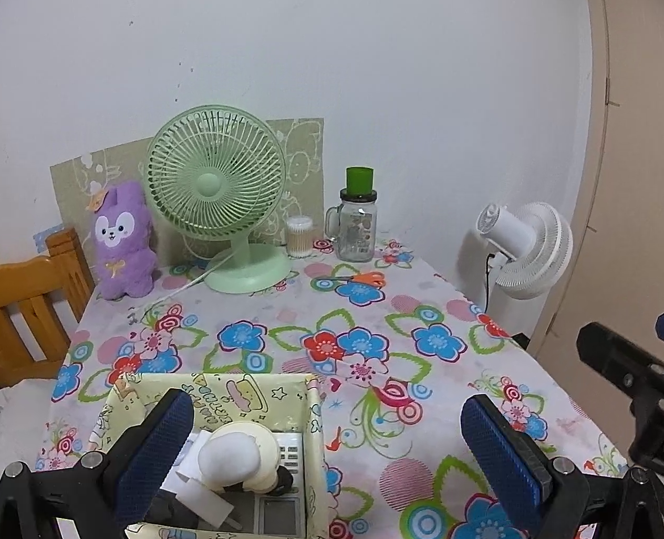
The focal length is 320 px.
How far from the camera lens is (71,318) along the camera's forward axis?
58.7 cm

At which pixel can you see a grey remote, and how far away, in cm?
[277, 505], 21.6 cm

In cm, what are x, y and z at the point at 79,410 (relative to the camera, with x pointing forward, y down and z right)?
(30.3, 18.0, -34.0)

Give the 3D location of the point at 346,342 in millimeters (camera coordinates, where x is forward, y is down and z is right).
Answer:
(446, 102, 21)

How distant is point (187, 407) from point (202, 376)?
6.88 inches

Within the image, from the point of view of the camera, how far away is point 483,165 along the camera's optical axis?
0.83 m

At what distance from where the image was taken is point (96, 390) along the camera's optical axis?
0.34 meters

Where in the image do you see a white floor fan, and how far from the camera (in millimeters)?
(527, 248), 750 millimeters

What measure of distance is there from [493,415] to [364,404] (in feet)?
0.93

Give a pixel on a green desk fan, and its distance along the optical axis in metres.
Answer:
(222, 201), 0.433 metres

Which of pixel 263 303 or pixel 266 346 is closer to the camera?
pixel 266 346

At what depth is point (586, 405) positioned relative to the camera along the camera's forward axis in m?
1.01

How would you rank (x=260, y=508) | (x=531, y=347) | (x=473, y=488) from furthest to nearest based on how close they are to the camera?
1. (x=531, y=347)
2. (x=473, y=488)
3. (x=260, y=508)

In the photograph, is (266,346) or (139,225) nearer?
(266,346)

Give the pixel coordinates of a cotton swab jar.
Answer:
(299, 238)

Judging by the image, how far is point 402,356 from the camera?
0.42 metres

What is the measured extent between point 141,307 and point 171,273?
4.86 inches

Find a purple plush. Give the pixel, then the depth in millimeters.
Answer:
(122, 243), 504 millimeters

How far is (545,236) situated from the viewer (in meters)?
0.72

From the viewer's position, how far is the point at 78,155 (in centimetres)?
47.1

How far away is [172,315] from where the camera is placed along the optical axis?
0.49m

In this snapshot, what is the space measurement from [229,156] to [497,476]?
0.44 meters
